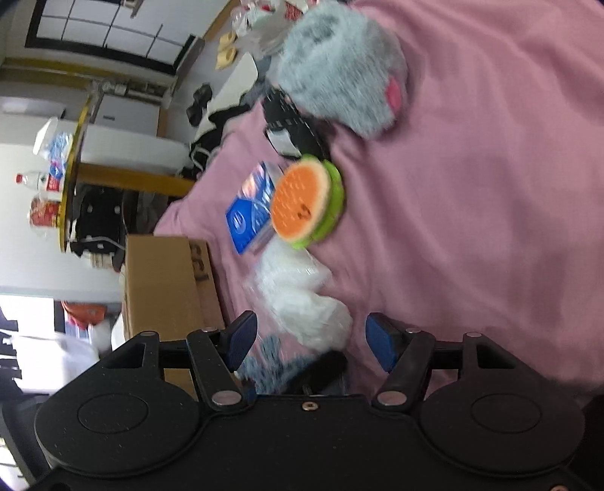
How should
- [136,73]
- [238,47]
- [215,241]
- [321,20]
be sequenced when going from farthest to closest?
[136,73] > [238,47] > [215,241] > [321,20]

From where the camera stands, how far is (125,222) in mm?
1105

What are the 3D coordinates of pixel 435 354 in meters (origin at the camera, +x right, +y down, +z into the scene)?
(0.041, 0.034, 0.082)

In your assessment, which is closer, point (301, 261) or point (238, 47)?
point (301, 261)

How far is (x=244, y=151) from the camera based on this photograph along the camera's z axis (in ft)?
0.924

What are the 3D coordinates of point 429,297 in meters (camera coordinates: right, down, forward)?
(0.064, 0.026, 0.142)

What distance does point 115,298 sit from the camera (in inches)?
57.76

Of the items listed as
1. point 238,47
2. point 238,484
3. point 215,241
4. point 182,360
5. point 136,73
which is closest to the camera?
point 238,484

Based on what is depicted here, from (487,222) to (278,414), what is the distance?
12.7 centimetres

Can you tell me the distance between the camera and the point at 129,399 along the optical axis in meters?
0.048

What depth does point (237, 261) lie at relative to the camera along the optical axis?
0.288 metres

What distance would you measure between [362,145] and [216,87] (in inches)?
66.99

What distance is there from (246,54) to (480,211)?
1568mm

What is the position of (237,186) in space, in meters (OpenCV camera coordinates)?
(-0.078, -0.068, 0.289)

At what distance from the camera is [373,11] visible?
0.162 m

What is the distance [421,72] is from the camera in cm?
14.1

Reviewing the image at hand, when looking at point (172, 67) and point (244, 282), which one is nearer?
point (244, 282)

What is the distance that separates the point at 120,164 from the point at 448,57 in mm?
1648

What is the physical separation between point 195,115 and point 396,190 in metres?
1.772

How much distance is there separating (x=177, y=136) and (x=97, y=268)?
116.5 cm

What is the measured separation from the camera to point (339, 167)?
0.186 meters

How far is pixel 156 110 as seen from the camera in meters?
2.245
